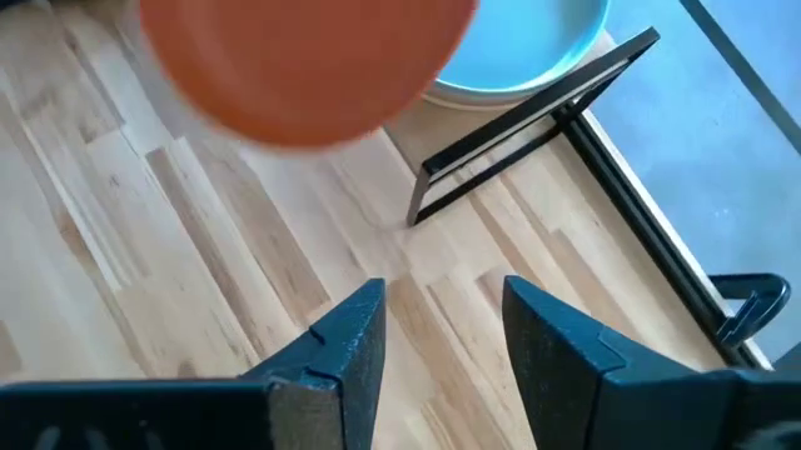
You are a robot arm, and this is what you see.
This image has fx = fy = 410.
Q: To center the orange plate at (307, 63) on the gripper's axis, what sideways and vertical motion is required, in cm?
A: Left: 6.1 cm, up: 6.1 cm.
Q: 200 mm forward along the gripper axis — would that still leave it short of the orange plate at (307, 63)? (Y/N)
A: N.
